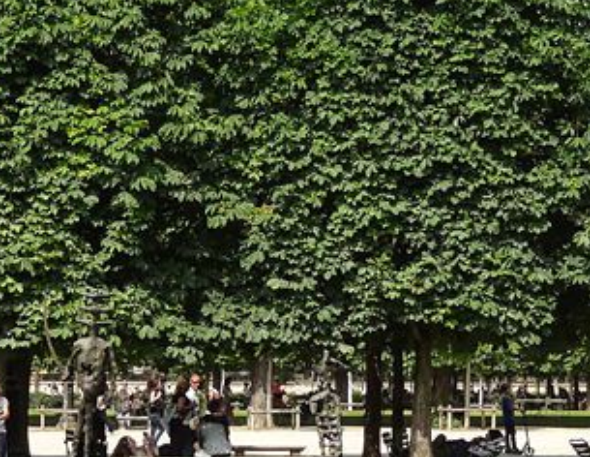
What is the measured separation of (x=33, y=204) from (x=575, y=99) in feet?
36.0

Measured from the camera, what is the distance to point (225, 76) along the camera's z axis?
43.4 m

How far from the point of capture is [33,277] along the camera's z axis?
4080 cm

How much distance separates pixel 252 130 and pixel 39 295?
544cm

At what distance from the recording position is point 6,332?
40831 millimetres

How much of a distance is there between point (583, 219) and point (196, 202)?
7661 mm

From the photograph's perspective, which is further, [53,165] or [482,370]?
[482,370]

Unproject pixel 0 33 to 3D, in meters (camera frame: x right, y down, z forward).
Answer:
(-5.63, -3.72, 41.83)

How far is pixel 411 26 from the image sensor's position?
141ft

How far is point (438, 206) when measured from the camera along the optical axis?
42.2 meters

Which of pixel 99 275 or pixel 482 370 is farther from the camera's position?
pixel 482 370

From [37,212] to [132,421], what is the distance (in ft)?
69.6

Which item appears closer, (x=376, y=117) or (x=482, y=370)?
(x=376, y=117)

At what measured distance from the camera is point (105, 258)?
4077 centimetres

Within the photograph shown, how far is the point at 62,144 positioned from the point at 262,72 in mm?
4366

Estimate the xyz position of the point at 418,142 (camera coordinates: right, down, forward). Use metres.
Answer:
(2.40, -1.67, 42.29)

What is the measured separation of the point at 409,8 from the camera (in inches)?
1700

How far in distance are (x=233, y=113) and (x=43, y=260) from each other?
5.53 m

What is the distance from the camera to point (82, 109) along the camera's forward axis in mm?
41746

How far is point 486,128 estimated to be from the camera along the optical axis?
42.3m

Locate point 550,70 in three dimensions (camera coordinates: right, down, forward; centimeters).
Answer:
(507, -313, 4335)
